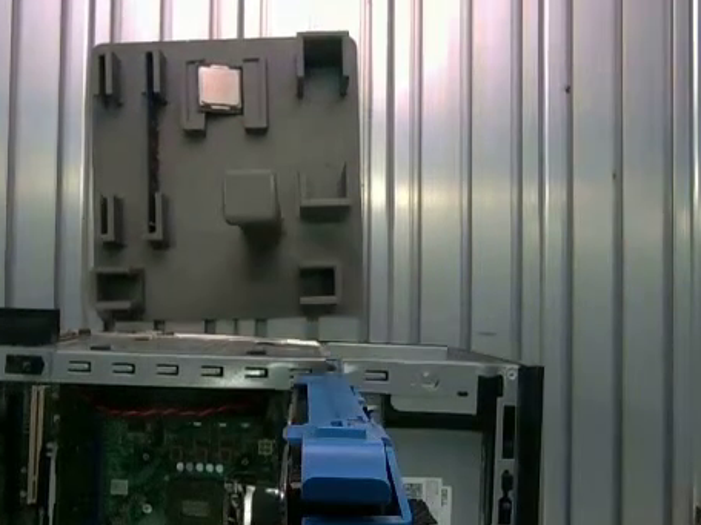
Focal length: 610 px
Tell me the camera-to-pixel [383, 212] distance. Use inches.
19.2

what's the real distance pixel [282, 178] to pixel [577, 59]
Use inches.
10.1

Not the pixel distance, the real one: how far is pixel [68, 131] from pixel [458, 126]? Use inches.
12.2

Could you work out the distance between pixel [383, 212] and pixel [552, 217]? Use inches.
5.3

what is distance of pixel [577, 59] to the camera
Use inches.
20.1

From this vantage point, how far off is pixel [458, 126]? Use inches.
19.6

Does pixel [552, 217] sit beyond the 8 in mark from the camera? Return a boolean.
True

